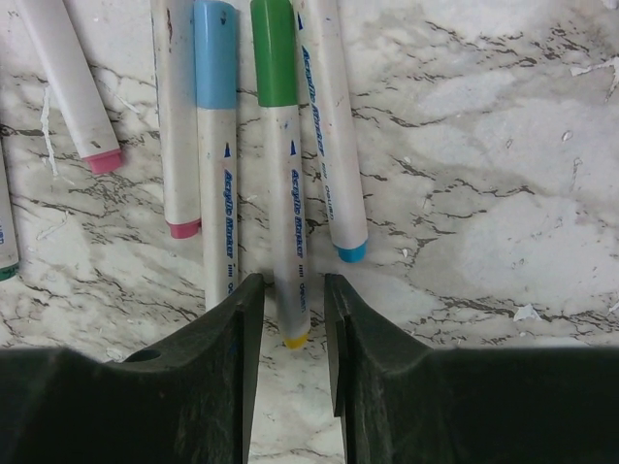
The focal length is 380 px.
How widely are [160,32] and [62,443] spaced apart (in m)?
0.114

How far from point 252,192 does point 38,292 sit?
0.106 m

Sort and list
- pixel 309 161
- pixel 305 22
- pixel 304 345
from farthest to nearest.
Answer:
pixel 304 345
pixel 309 161
pixel 305 22

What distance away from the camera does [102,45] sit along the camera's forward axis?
12.4 centimetres

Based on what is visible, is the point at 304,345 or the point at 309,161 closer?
the point at 309,161

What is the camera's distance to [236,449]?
0.087m

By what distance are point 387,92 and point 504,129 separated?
41 mm

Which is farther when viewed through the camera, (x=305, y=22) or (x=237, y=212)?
(x=237, y=212)

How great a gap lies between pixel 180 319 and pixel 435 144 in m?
0.123

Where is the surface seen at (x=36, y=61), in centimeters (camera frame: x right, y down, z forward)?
(-9.2, -5.7, 12.8)

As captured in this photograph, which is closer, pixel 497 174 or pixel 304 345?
pixel 497 174

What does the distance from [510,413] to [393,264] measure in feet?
0.384

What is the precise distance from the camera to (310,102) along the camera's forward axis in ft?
0.400

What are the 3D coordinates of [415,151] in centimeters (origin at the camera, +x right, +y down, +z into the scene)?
(3.6, -2.7, 13.1)

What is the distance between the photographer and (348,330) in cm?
9.2

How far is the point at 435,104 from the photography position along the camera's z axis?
125 millimetres

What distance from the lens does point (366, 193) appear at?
137 mm

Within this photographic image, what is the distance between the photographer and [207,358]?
0.072m

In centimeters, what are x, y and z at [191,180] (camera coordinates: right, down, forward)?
(-4.0, -1.8, 13.1)

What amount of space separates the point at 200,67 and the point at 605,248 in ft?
0.509

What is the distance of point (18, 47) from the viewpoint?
0.126m

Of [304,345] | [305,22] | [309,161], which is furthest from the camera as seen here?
[304,345]

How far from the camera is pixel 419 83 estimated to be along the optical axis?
0.402 ft
